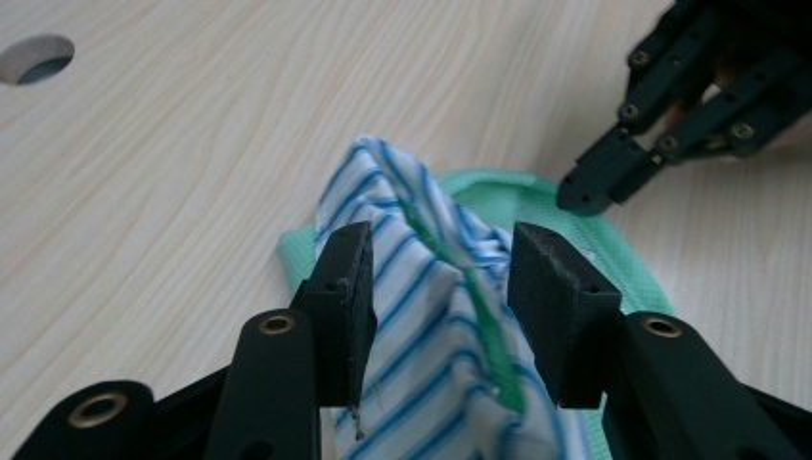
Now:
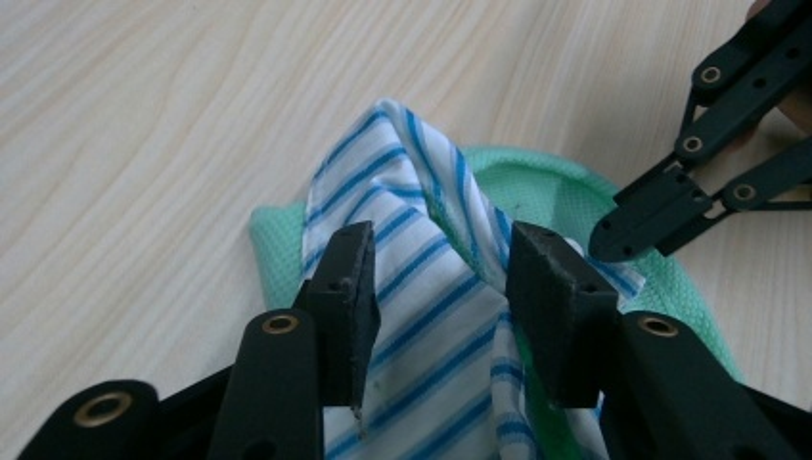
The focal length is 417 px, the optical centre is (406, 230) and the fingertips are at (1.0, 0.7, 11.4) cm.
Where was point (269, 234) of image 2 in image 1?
[290, 251]
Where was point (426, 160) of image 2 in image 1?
[399, 176]
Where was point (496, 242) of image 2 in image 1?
[460, 234]
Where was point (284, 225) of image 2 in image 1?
[301, 242]
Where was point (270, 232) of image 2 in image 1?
[291, 249]
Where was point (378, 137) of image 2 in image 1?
[360, 164]
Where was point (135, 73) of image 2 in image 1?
[186, 133]
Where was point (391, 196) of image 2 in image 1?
[373, 208]
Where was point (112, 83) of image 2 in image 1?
[169, 142]
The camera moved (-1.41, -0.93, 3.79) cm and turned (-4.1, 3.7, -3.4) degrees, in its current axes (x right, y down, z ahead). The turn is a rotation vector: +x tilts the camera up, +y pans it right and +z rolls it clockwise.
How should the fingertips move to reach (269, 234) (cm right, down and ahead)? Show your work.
Match in image 1: (290, 251)
Lens distortion: small
Corrected for the turn = (290, 251) rotated by (4.1, -3.7, 3.4) degrees = (260, 213)
Shift in y = 213 - 234 = -21 px
Pixels from centre = 213 - 230 = -17 px
Depth = (focal length × move down - pixels from centre × move ahead) / shift = (417 × (-0.93) - (-17) × 3.79) / (-21) = (-387.81 - (-64.43)) / (-21) = -323.38 / (-21) = 15.4 cm
Right of the camera = (x - centre x) × depth / focal length = (269 - 406) × 15.4 / 417 = -5.1 cm
Down from the camera = (y - centre y) × depth / focal length = (234 - 230) × 15.4 / 417 = 0.1 cm
Offset = (right, down, depth) - fingertips = (-5.1, 0.1, 15.4) - (1.0, 0.7, 11.4) = (-6.1, -0.6, 4.0) cm
Between the fingers? no
